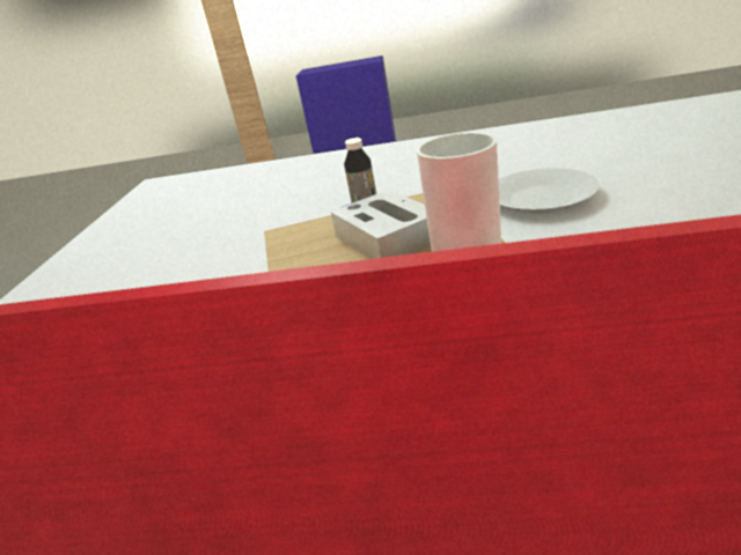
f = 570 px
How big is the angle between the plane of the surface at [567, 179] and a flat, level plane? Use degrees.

About 27 deg.

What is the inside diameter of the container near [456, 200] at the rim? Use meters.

About 0.103 m.

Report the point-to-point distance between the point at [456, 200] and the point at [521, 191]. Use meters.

About 0.342 m.

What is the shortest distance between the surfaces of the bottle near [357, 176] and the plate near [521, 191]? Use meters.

About 0.219 m.

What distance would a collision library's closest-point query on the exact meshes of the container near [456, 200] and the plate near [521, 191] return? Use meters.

About 0.099 m.

